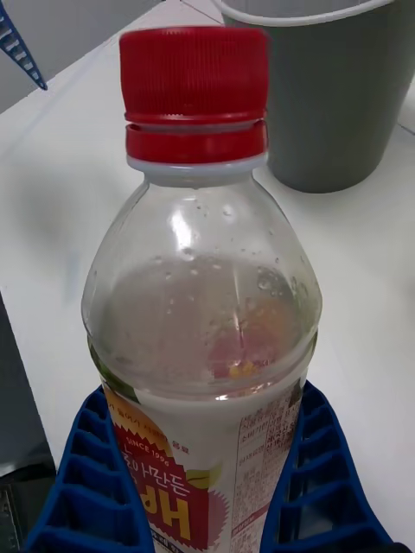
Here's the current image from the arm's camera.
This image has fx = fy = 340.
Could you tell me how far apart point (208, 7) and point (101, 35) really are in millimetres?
251 mm
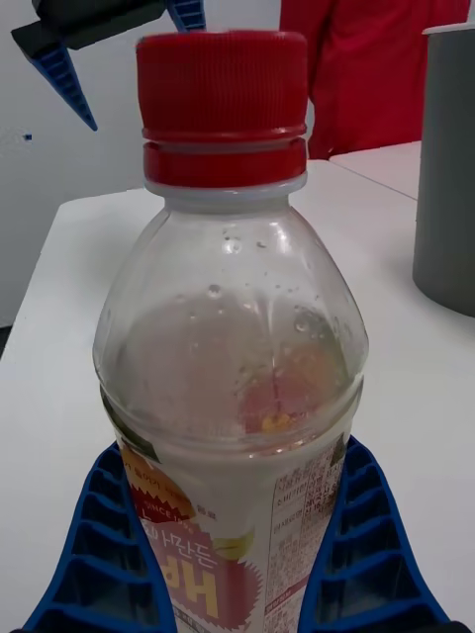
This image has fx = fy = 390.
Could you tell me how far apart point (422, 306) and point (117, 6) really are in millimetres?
387 mm
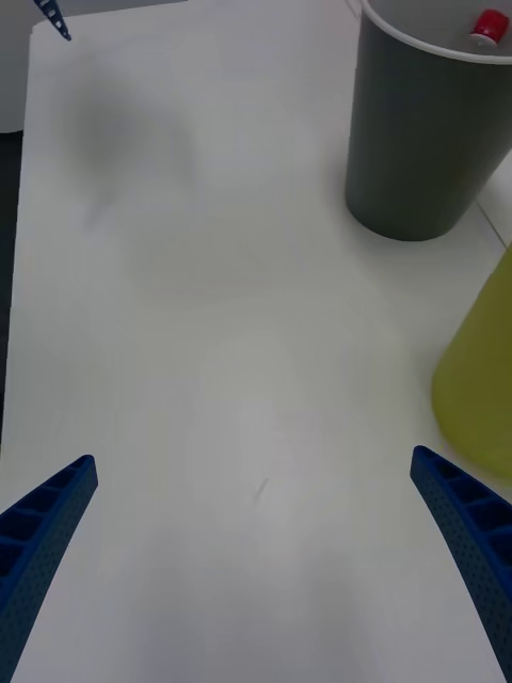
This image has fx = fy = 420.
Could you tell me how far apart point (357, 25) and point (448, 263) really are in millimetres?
547 mm
